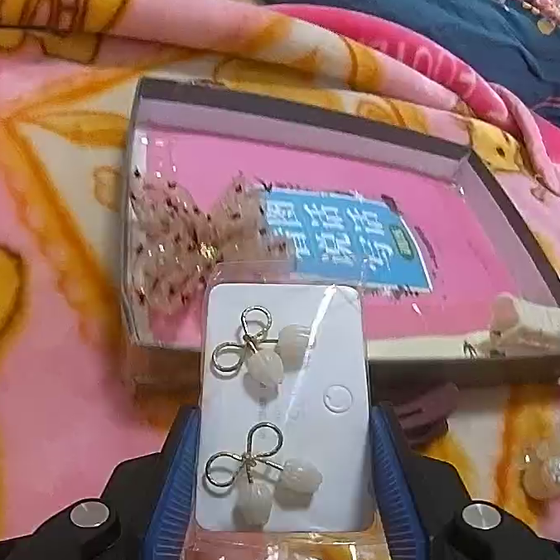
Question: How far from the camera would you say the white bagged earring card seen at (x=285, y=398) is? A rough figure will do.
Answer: 12 centimeters.

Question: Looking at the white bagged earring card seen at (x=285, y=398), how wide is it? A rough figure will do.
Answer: 4 centimeters.

